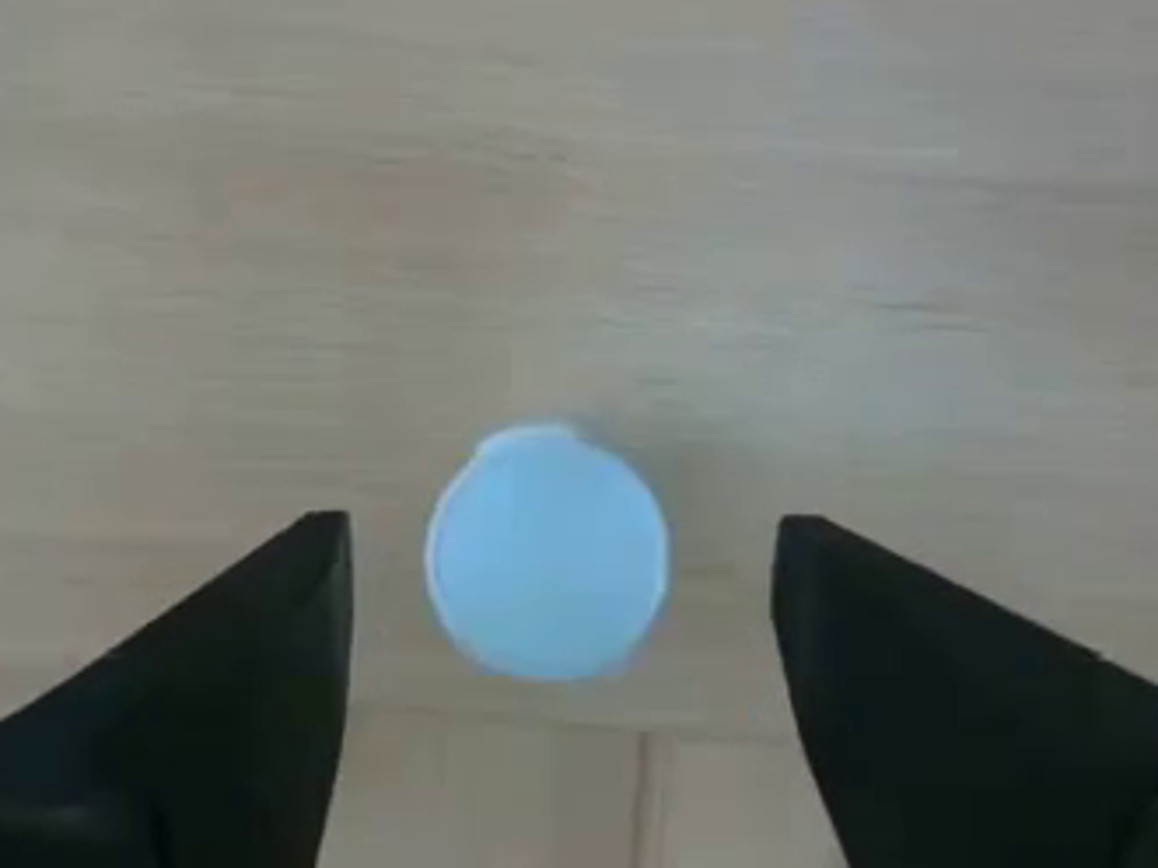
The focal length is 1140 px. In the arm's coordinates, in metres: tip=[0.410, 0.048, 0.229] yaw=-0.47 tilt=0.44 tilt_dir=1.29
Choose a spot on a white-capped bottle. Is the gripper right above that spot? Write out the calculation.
White-capped bottle: at (551, 554)
Where the gripper would land: (569, 552)
Error right in the picture ≈ -0.002 m
Error up in the picture ≈ -0.001 m
Picture right, in the arm's axes = (cos(yaw), sin(yaw)) = (cos(-0.47), sin(-0.47)) = (0.892, -0.453)
Picture up, in the arm's axes = (-sin(yaw), cos(yaw)) = (0.453, 0.892)
Move = error right × picture right + error up × picture up = -0.002 × (0.892, -0.453) + (-0.001) × (0.453, 0.892) = (-0.002, 0.000) m
Goal = tip + move = (0.410, 0.048) + (-0.002, 0.000) = (0.408, 0.048) m
Distance to move = √((-0.002)² + 0.000²) = 0.002 m
Lined up (within 0.02 m)? 0.002 < 0.02, so yes
